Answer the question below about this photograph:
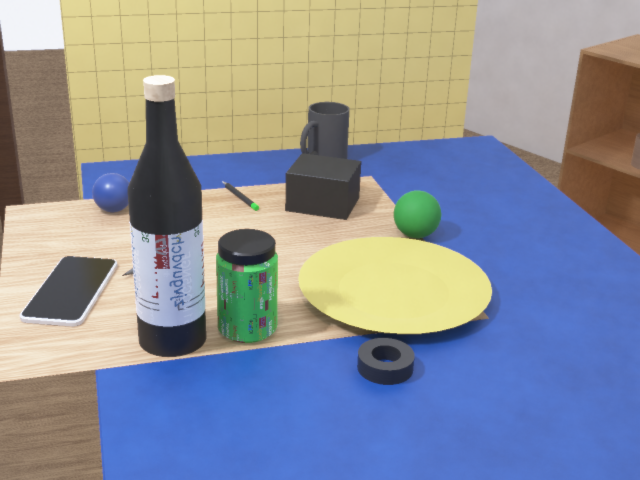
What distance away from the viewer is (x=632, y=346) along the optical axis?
1016mm

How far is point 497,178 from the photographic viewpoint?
1.446 metres

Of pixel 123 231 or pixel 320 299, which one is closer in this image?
pixel 320 299

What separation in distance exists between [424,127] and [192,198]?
3.070 feet

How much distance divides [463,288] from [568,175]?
5.172 ft

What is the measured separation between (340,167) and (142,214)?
0.467m

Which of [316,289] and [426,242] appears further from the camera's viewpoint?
[426,242]

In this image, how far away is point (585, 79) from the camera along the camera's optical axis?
7.976ft

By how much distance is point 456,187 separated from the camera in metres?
1.407

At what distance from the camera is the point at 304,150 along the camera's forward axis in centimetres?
142.3

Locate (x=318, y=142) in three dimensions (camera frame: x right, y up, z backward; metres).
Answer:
(-0.002, 0.159, -1.443)

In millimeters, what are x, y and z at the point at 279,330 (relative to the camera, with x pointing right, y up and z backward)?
(-47, -105, -1021)

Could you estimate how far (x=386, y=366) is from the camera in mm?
932

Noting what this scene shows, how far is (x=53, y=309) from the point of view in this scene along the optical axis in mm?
1031

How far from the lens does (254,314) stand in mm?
974

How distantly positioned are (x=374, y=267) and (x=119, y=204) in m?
0.383

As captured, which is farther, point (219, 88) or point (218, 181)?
point (219, 88)
